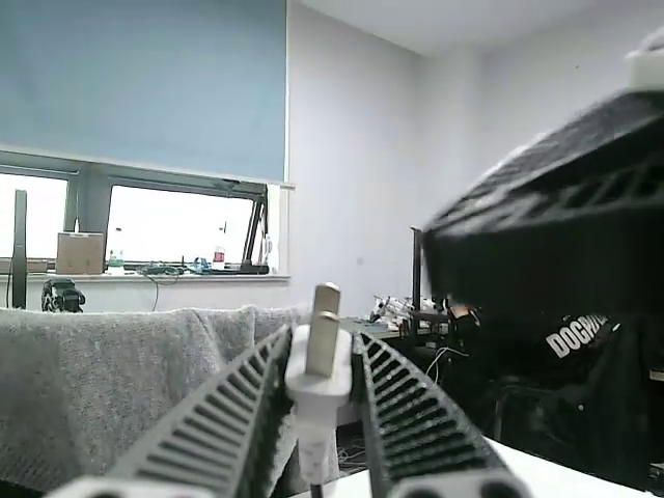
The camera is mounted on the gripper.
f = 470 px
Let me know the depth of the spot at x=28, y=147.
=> about 1.76 meters
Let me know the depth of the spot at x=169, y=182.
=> about 2.23 meters
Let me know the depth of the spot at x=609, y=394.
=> about 1.16 meters
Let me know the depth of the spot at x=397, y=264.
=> about 2.94 meters
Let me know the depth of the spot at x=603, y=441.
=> about 1.16 meters
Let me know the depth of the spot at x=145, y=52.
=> about 2.00 meters
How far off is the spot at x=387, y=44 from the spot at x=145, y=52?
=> about 1.51 meters
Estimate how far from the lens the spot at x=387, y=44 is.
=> about 2.90 meters
